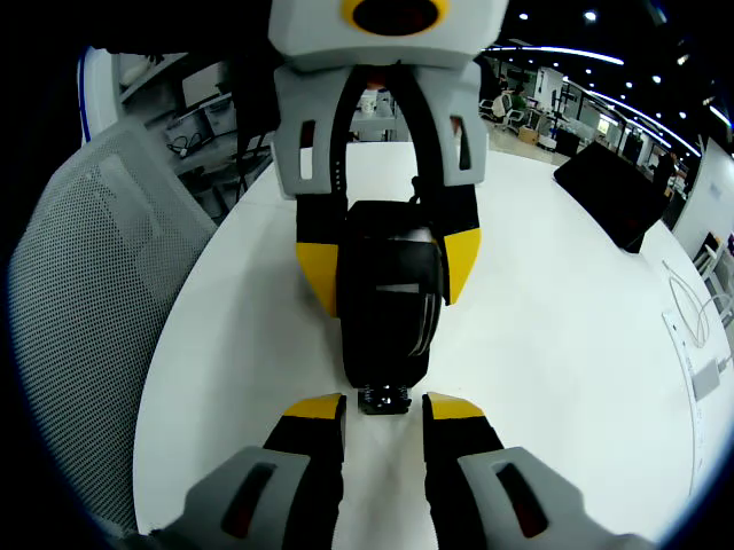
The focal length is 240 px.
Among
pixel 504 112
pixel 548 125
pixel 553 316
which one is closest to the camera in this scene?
pixel 553 316

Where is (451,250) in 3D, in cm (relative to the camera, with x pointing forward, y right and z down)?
(11.5, 3.7, -1.5)

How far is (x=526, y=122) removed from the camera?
3225 millimetres

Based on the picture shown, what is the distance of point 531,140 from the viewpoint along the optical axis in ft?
10.309

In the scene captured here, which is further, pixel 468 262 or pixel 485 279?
pixel 485 279

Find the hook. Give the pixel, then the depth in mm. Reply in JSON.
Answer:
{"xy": [384, 397], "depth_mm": 117}

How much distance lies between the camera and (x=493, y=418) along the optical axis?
0.116 meters

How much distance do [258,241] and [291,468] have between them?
8.74 inches

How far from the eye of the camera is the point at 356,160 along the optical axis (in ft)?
1.185

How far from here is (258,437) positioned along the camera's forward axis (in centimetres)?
10.9

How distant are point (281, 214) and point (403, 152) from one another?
0.255 meters

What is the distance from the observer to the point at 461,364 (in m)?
0.142

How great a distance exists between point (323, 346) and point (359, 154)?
354 millimetres

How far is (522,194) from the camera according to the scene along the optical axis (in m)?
0.301

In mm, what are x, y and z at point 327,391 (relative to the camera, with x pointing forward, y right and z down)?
(132, -29, 65)

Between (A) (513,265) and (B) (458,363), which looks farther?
(A) (513,265)

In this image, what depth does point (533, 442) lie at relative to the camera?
0.101m

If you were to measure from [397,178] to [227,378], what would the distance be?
0.996 feet
